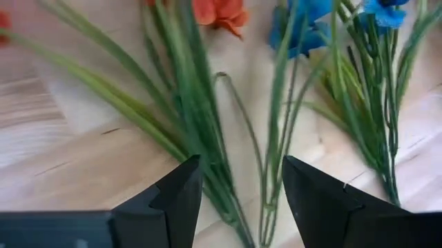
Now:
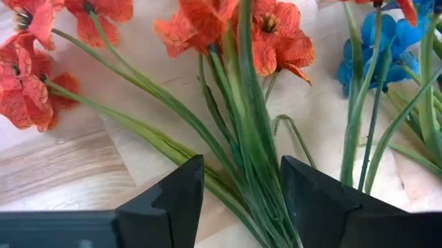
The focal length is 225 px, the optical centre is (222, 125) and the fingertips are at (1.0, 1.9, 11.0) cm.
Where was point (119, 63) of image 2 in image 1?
[58, 7]
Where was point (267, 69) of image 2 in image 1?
[205, 19]
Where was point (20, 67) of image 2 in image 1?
out of view
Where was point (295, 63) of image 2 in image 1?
[231, 20]
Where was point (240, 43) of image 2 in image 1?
out of view
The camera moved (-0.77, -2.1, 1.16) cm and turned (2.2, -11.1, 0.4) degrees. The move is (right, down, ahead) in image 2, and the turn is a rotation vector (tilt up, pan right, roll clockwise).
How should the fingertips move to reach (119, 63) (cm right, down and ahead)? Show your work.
In image 1: (58, 7)
Lens distortion: small
Corrected for the turn = (58, 7) rotated by (-2.2, 11.1, -0.4) degrees = (119, 31)
Parallax in y = 31 - 63 = -32 px
Pixels from centre = 31 - 125 = -94 px
Depth = (focal length × move down - pixels from centre × move ahead) / parallax = (225 × (-2.1) - (-94) × 1.16) / (-32) = (-472.5 - (-109.04)) / (-32) = -363.46 / (-32) = 11.4 cm
Right of the camera = (x - centre x) × depth / focal length = (119 - 222) × 11.4 / 225 = -5.2 cm
Down from the camera = (y - centre y) × depth / focal length = (63 - 125) × 11.4 / 225 = -3.1 cm
From the fingertips = (right, down, depth) - fingertips = (-5.2, -3.1, 11.4) - (1.0, 1.9, 11.0) = (-6.2, -5.0, 0.4) cm
If I closed now, would that point be between the fingertips? no
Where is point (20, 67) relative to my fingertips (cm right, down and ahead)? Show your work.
In image 1: out of view, so can't triangulate
Depth by eye ≈ 9.2 cm
Right of the camera ≈ -8.4 cm
Down from the camera ≈ -2.5 cm
From the fingertips = (right, down, depth) - fingertips = (-8.4, -2.5, 9.2) - (1.0, 1.9, 11.0) = (-9.4, -4.4, -1.8) cm
If I closed now, would that point be between the fingertips? no
